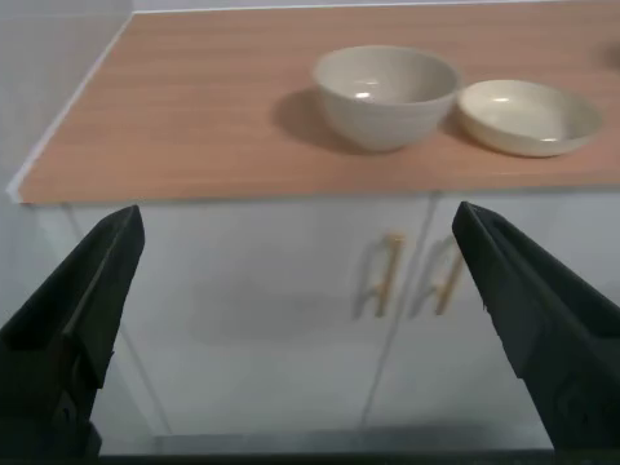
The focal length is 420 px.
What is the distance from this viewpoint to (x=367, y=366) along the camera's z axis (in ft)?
1.979

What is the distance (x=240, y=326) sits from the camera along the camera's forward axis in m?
0.516

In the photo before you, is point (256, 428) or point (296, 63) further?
point (256, 428)

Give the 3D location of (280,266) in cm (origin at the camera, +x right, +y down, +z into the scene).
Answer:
(-3.1, 3.7, 44.6)

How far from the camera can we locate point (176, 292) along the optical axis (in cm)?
46.2

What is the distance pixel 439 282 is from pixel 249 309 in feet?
0.717

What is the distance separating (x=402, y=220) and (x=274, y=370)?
311 mm

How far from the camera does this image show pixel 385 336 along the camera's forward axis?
0.552 metres

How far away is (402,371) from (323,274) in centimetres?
25.5

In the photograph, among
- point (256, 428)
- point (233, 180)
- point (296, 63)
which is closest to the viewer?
point (233, 180)

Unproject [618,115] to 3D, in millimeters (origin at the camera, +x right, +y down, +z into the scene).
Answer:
(316, -120, 461)

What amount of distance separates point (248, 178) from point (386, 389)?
450 millimetres

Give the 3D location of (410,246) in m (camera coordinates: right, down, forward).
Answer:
(0.101, 0.014, 0.440)

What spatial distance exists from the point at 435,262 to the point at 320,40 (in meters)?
0.364

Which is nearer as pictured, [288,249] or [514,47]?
[288,249]

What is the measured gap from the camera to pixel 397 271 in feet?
1.528

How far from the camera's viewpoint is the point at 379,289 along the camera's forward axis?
1.596 ft

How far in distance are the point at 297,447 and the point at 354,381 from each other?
0.910ft

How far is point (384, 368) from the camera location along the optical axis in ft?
2.008

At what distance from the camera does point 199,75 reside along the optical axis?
49.1 cm

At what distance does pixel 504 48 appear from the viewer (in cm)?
62.2

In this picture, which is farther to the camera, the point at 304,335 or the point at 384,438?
the point at 384,438

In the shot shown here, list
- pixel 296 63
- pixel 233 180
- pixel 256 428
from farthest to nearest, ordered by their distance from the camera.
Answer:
pixel 256 428 > pixel 296 63 > pixel 233 180
